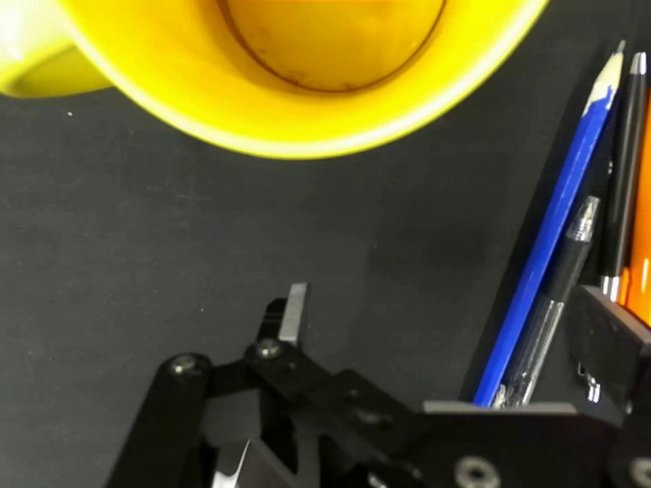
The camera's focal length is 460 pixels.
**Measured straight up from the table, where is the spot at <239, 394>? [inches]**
3.4 inches

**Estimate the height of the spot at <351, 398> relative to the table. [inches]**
3.8 inches

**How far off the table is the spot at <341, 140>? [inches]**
3.8 inches

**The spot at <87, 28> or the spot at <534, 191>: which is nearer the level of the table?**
the spot at <534, 191>

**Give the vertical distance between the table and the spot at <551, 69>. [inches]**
0.0 inches

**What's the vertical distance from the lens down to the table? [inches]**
6.7 inches

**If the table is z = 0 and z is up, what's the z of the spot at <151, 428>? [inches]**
4.1 inches

